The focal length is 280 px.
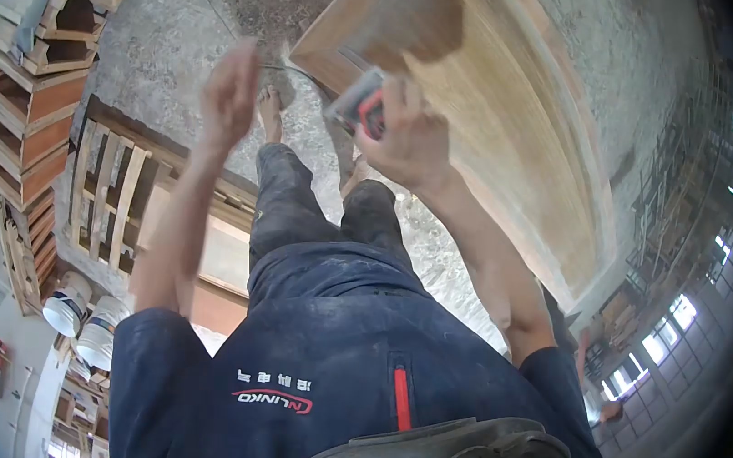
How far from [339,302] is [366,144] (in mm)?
188

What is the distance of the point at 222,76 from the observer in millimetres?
264

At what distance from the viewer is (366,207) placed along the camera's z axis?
735 millimetres

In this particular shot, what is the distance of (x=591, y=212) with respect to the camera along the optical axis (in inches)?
30.43

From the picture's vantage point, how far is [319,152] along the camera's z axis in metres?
1.160

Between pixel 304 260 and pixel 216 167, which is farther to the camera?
pixel 304 260

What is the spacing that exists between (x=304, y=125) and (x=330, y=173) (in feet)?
0.813

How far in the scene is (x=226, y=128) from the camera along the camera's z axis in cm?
28.5

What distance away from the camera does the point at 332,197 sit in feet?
4.237

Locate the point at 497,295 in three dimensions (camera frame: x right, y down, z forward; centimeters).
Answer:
(16.2, 8.1, 31.1)

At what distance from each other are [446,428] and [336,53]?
1.484 feet

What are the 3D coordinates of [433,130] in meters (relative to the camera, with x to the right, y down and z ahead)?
(0.078, -0.111, 0.300)

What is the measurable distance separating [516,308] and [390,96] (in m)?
0.292

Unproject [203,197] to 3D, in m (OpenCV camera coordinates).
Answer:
(-0.193, -0.037, 0.293)

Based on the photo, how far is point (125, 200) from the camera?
891mm

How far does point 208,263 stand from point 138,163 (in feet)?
1.847

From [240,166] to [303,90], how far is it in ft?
1.404

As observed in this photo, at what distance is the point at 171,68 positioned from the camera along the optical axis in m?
0.775

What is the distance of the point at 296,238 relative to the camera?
20.37 inches
